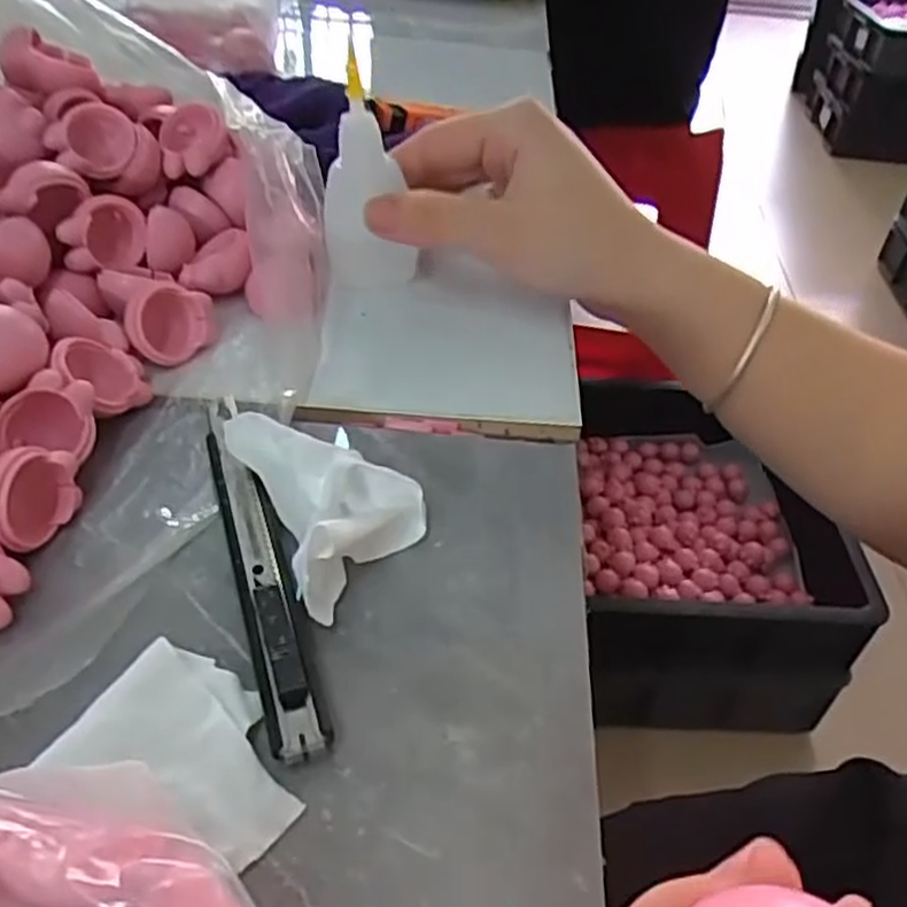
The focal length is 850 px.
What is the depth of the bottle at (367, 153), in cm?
32.9
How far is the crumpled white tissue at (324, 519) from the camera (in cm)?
25.4
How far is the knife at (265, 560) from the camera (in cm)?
24.4
